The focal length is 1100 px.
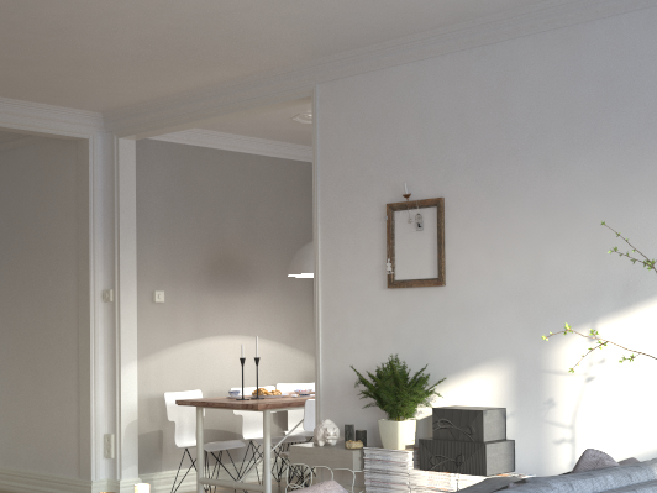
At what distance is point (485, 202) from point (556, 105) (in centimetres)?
61

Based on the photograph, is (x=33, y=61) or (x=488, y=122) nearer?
(x=488, y=122)

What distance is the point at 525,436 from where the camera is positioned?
5.38m

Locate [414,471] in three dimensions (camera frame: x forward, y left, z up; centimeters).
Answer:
(553, -44, -115)

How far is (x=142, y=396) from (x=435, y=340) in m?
3.07

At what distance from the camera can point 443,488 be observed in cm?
539

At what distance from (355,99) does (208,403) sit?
2.35 m

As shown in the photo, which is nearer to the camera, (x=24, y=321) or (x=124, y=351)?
(x=124, y=351)

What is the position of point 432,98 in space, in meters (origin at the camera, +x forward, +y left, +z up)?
(5.90, -0.56, 0.79)

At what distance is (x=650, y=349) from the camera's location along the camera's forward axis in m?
4.94

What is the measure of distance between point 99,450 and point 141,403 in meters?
0.49

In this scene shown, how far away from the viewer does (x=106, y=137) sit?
8007 millimetres

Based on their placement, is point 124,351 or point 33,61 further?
point 124,351

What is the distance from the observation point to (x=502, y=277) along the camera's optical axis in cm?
553

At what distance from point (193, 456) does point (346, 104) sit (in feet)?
11.1

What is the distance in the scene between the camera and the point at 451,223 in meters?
5.77

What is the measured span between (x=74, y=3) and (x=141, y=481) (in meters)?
3.82

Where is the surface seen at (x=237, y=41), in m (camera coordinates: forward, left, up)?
(6.00, 0.49, 1.11)

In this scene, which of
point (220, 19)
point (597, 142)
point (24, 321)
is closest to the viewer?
point (597, 142)

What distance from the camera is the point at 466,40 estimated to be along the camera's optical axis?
18.7ft

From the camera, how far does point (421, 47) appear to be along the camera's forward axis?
592 cm

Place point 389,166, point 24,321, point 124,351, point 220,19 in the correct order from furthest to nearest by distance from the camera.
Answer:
point 24,321 → point 124,351 → point 389,166 → point 220,19

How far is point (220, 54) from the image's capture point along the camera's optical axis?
6.29 m
